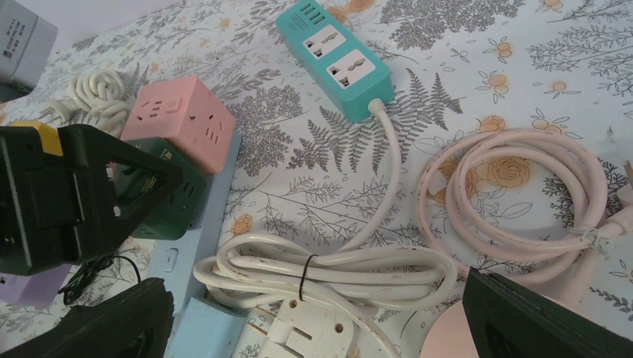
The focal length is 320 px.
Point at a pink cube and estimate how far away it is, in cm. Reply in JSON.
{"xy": [179, 112], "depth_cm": 24.1}
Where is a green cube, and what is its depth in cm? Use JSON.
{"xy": [160, 198], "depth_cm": 20.7}
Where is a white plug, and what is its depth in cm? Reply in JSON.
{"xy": [306, 328], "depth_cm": 21.1}
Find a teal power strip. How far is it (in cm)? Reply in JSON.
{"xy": [337, 56], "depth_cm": 29.1}
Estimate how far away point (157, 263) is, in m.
0.26
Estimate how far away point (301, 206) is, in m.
0.27
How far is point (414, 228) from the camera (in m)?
0.23
